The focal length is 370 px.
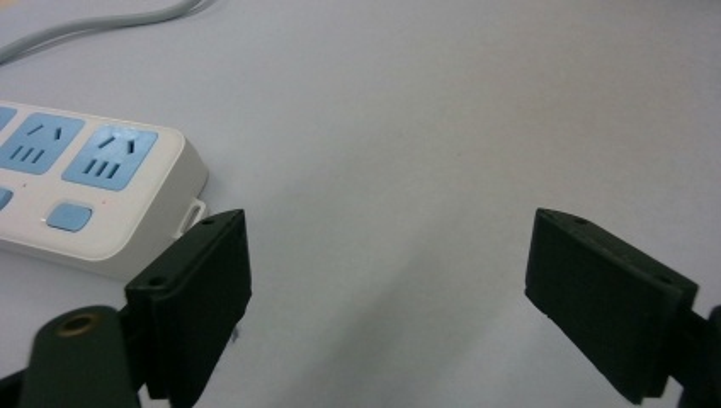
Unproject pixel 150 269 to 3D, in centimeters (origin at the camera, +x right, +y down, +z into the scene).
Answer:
(-4.0, 1.2, 7.0)

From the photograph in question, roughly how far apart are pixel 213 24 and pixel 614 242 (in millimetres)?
287

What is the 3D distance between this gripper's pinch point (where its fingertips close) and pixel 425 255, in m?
0.06

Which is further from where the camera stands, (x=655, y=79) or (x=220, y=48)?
(x=220, y=48)

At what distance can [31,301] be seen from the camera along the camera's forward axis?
6.65 inches

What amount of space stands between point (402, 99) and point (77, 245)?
17.7cm

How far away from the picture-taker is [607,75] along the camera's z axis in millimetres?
223

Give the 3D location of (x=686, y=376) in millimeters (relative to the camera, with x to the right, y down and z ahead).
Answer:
(55, 29, 63)

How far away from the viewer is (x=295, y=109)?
0.728ft

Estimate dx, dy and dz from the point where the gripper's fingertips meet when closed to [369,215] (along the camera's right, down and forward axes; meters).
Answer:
(-0.005, -0.002, 0.070)

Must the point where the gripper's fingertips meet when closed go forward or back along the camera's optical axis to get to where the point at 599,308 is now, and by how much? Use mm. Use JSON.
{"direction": "back", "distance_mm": 38}

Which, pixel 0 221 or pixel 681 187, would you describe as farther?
pixel 681 187

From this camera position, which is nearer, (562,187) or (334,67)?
(562,187)

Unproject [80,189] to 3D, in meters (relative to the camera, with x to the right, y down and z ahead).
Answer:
(-0.124, -0.007, 0.163)

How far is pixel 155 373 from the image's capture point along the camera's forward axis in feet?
0.22

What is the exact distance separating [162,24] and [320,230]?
0.21 meters

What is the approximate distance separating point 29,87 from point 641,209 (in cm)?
37.3

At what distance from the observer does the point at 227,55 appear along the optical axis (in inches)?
9.86

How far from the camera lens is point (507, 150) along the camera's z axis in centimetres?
19.9

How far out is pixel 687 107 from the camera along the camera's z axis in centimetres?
20.7

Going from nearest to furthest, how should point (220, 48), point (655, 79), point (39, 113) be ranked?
point (39, 113)
point (655, 79)
point (220, 48)

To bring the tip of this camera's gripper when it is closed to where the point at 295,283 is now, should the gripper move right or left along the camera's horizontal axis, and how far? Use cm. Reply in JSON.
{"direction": "left", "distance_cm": 3.9}

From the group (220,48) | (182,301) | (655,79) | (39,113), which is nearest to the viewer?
(182,301)

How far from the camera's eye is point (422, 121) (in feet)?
0.70

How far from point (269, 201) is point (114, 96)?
0.456ft

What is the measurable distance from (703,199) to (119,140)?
11.17 inches

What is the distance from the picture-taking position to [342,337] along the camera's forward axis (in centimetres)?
15.5
